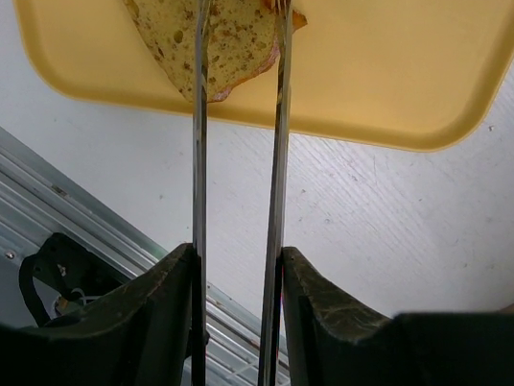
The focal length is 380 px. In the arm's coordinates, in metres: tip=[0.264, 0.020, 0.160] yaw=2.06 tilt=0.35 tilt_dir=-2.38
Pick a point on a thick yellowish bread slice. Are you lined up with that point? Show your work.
Thick yellowish bread slice: at (161, 4)
Going straight down, the gripper lands at: (265, 129)
Offset right in the picture ≈ -0.059 m
Offset up in the picture ≈ 0.082 m
Picture right, in the arm's axes = (cos(yaw), sin(yaw)) = (cos(2.06), sin(2.06)) = (-0.470, 0.883)
Picture up, in the arm's axes = (-sin(yaw), cos(yaw)) = (-0.883, -0.470)
Move = offset right × picture right + offset up × picture up = -0.059 × (-0.470, 0.883) + 0.082 × (-0.883, -0.470) = (-0.045, -0.091) m
Goal = tip + move = (0.264, 0.020) + (-0.045, -0.091) = (0.219, -0.071) m
Length of the move = √((-0.045)² + (-0.091)²) = 0.102 m
Lined up (within 0.02 m)? 0.102 ≥ 0.02, so no
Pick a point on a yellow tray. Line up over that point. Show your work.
Yellow tray: at (403, 59)
Going straight down, the gripper lands at: (265, 129)
Offset right in the picture ≈ 0.087 m
Offset up in the picture ≈ 0.051 m
Picture right, in the arm's axes = (cos(yaw), sin(yaw)) = (cos(2.06), sin(2.06)) = (-0.470, 0.883)
Picture up, in the arm's axes = (-sin(yaw), cos(yaw)) = (-0.883, -0.470)
Move = offset right × picture right + offset up × picture up = 0.087 × (-0.470, 0.883) + 0.051 × (-0.883, -0.470) = (-0.086, 0.053) m
Goal = tip + move = (0.264, 0.020) + (-0.086, 0.053) = (0.178, 0.073) m
Length of the move = √((-0.086)² + 0.053²) = 0.101 m
Lined up to begin with (within 0.02 m)? 0.101 ≥ 0.02, so no
